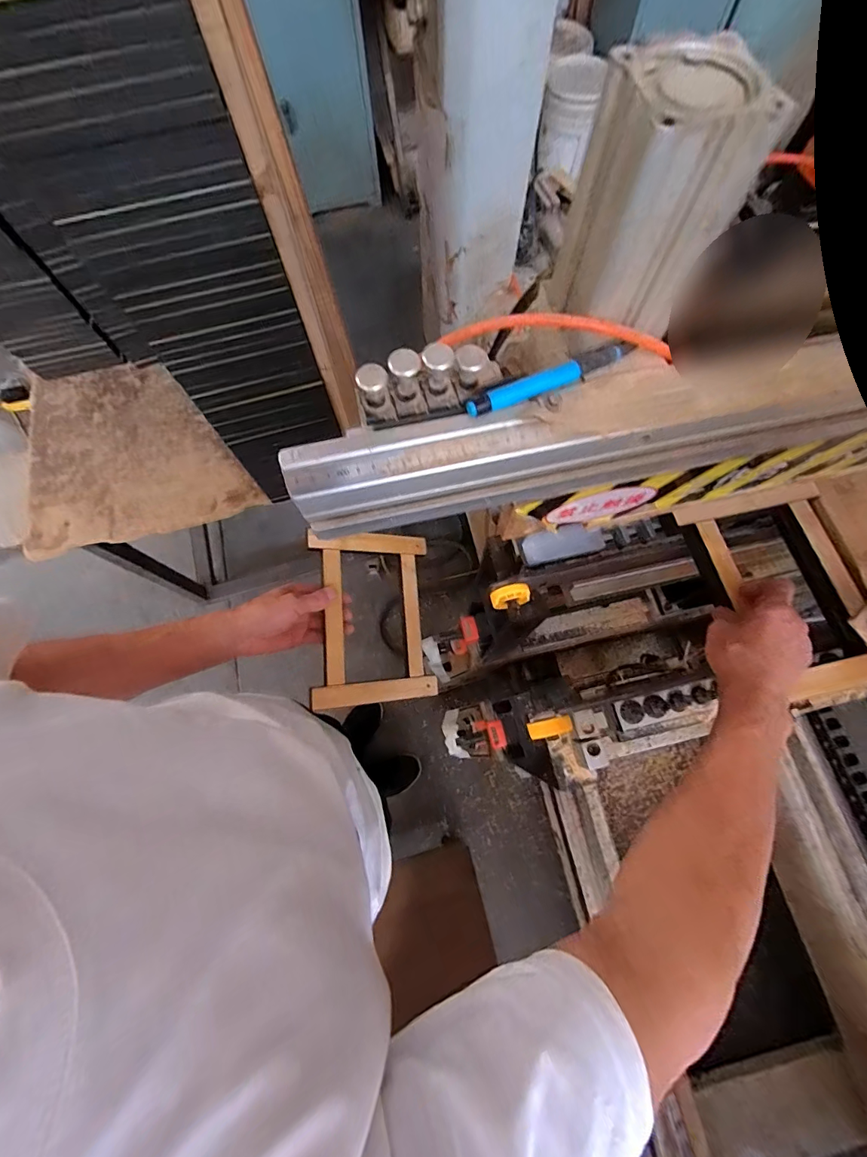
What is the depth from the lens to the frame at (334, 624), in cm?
59.9
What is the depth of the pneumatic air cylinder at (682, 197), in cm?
24.1
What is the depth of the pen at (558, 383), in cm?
28.1
